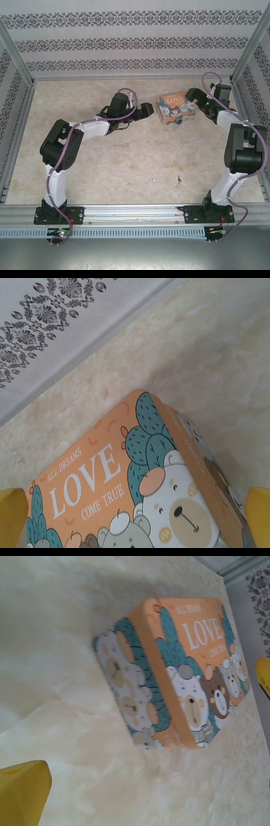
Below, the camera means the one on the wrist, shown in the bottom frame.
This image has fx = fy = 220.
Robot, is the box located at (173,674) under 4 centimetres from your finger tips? No
